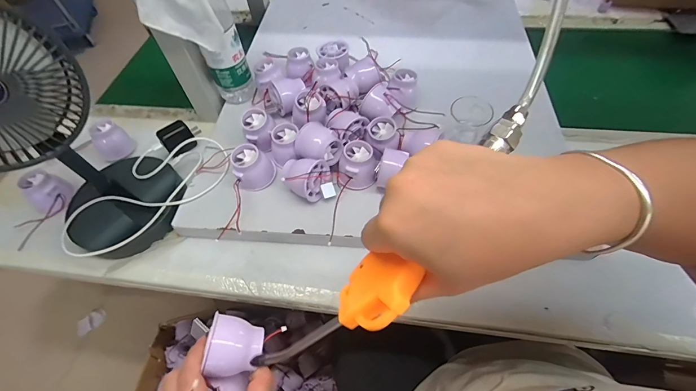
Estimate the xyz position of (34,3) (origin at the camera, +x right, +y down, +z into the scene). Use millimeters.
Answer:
(-1721, -1053, 1788)

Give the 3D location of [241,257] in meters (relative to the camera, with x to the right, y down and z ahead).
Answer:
(-0.149, 0.087, 0.456)

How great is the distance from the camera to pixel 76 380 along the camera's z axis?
103.3cm

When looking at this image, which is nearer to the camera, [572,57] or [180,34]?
[180,34]

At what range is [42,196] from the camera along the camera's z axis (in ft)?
1.624

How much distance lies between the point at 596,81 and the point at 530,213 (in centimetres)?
98.6

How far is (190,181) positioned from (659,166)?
51.9cm

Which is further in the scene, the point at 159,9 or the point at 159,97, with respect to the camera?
the point at 159,97

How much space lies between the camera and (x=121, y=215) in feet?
1.582

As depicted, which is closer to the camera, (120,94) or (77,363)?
(120,94)

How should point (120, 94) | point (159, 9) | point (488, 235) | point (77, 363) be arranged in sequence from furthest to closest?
point (77, 363) > point (120, 94) > point (159, 9) > point (488, 235)

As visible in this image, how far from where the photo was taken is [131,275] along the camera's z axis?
45.2 cm

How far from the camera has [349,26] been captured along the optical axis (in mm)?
698

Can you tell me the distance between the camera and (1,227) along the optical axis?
492mm

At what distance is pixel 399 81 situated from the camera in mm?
512

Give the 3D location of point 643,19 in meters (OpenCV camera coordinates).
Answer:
(0.625, -0.372, 0.689)

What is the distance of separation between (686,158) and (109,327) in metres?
1.455

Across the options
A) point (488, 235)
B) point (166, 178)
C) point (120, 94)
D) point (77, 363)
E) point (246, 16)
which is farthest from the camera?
point (77, 363)

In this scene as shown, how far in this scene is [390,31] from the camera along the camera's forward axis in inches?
26.53

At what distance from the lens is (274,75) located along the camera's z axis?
1.824ft

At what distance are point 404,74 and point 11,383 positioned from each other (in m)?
1.465

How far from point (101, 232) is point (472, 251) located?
51.5 centimetres

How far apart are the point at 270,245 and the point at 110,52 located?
2.315 metres
